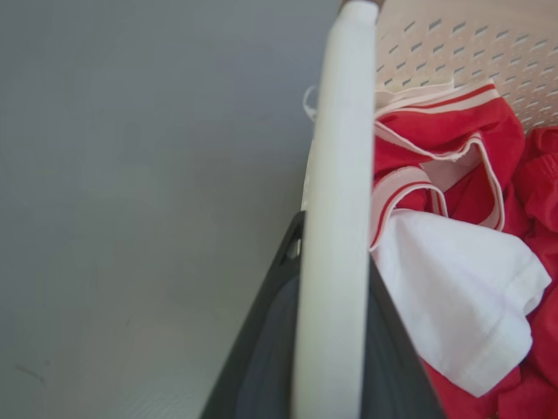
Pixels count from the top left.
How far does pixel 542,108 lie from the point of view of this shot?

About 6.5 inches.

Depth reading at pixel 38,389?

About 8.4 inches.

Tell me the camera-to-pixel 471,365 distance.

About 5.3 inches.

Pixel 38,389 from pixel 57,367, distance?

About 0.8 inches.

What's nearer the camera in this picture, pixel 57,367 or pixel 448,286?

Pixel 448,286.

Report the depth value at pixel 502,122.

About 5.6 inches.

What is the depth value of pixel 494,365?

About 5.1 inches.

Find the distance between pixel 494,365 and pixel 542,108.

About 6.0 inches.

